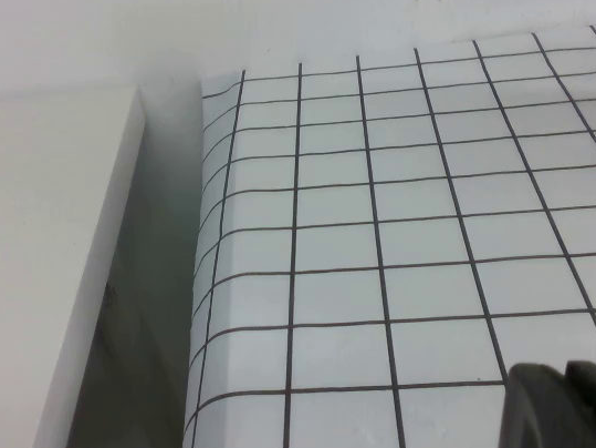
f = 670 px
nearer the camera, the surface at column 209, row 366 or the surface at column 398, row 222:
surface at column 209, row 366
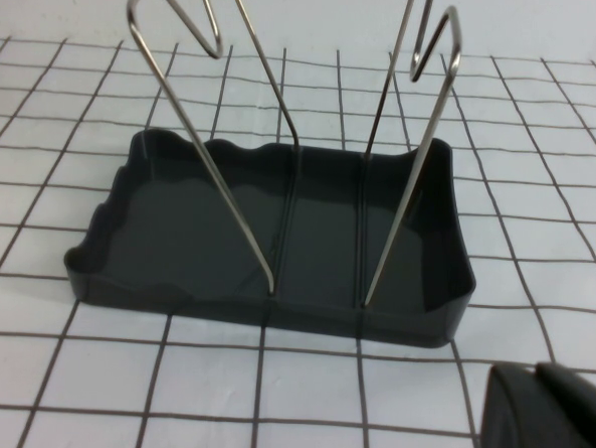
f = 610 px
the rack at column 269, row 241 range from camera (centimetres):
36.9
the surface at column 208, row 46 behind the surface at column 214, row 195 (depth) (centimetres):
15.7
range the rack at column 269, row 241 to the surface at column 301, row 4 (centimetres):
26.4
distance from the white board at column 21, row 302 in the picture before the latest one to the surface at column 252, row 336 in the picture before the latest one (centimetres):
14.0
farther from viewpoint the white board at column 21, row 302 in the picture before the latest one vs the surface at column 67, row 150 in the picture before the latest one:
surface at column 67, row 150 in the picture before the latest one
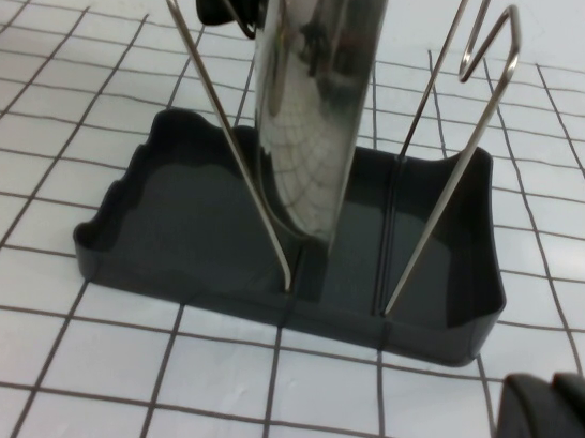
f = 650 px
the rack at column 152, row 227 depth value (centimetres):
36.1
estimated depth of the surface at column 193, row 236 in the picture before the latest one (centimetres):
36.6
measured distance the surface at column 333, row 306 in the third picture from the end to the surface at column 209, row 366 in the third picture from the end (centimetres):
7.2
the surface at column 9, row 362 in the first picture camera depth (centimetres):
34.7
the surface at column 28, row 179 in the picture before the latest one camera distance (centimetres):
39.5
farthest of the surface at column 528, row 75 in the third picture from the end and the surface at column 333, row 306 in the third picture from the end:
surface at column 528, row 75 in the third picture from the end
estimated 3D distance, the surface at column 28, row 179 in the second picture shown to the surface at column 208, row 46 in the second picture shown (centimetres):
22.6
